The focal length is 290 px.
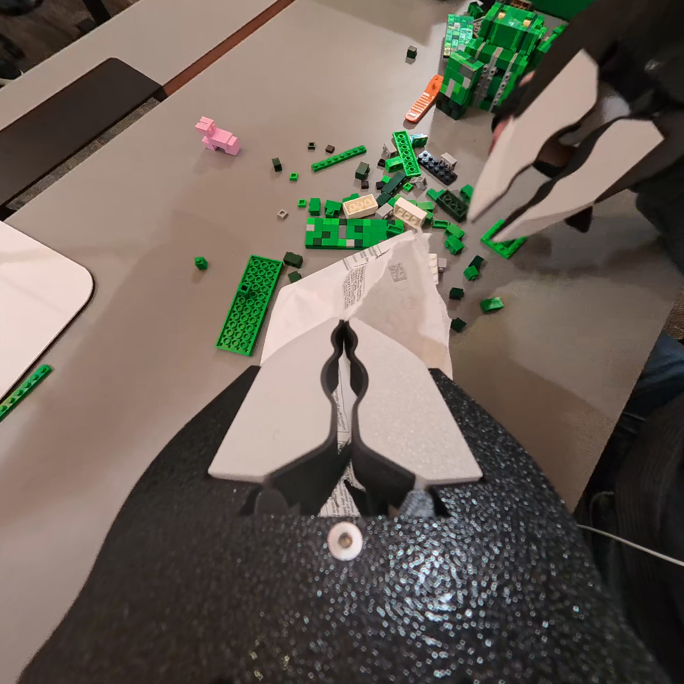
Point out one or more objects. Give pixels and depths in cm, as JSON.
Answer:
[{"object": "green strip", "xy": [24, 389], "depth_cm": 24.3}, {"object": "orange brick separator", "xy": [423, 98], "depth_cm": 33.8}, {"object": "patchy green panel", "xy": [347, 233], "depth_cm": 28.4}, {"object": "white rounded board", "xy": [32, 296], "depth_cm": 26.9}, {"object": "grey table", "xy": [148, 228], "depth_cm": 29.5}, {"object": "white paper bag", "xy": [389, 296], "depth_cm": 15.7}]

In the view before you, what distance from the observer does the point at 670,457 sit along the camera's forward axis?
0.262 m

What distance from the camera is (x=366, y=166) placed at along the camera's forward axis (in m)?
0.305

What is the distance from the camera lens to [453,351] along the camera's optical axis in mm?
254

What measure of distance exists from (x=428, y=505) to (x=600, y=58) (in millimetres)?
242

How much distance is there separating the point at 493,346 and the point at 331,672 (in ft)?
0.851

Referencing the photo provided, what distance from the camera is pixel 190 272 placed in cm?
28.0

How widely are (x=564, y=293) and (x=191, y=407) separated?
1.152 ft

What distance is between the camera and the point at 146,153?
32.5 cm

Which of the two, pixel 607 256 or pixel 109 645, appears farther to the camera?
pixel 607 256

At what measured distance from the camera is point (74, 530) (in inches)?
8.48

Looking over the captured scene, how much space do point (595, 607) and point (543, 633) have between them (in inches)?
0.52

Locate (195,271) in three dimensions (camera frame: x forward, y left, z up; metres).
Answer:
(0.280, 0.143, 0.068)

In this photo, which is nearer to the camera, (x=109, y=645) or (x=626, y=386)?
(x=109, y=645)

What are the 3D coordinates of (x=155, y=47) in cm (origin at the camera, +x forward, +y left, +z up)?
(37.7, 24.5, 38.6)

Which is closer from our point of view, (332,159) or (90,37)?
(332,159)

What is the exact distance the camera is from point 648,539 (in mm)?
253

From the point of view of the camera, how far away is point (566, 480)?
22.2cm
